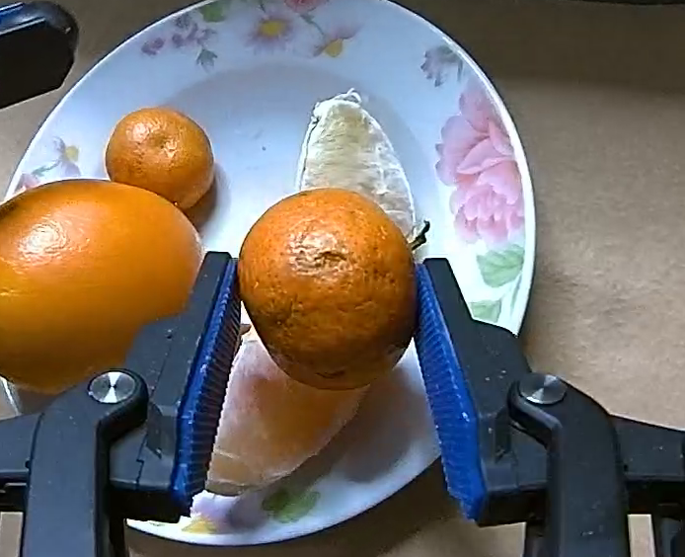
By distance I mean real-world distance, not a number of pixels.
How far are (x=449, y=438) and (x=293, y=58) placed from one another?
0.15 m

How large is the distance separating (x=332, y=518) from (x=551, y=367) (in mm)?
72

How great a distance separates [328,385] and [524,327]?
7.3cm

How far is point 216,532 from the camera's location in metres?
0.14

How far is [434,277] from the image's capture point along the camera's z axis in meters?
0.12

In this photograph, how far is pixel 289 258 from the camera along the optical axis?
11.4 cm

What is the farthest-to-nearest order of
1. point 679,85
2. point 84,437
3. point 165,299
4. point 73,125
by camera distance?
1. point 73,125
2. point 679,85
3. point 165,299
4. point 84,437

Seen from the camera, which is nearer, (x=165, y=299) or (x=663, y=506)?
(x=663, y=506)

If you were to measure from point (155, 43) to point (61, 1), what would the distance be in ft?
0.40

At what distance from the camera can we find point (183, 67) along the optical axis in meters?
0.21

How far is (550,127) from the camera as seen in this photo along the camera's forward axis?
18.8 cm

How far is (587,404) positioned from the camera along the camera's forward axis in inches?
3.20

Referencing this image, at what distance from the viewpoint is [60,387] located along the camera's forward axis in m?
0.14

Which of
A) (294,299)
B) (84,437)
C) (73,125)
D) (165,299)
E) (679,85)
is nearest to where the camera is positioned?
(84,437)

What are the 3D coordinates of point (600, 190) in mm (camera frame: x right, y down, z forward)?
(80, -24, 176)

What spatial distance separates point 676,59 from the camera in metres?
0.18

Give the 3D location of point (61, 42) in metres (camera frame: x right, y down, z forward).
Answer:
(-0.070, -0.055, 0.130)

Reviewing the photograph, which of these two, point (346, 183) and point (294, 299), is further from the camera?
point (346, 183)

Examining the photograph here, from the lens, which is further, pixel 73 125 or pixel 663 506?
pixel 73 125

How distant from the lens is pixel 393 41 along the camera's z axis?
6.93 inches

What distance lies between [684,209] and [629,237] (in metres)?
0.02

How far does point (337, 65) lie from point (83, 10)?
0.538ft

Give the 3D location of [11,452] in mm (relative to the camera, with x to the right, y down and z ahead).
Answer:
(-44, 27, 73)
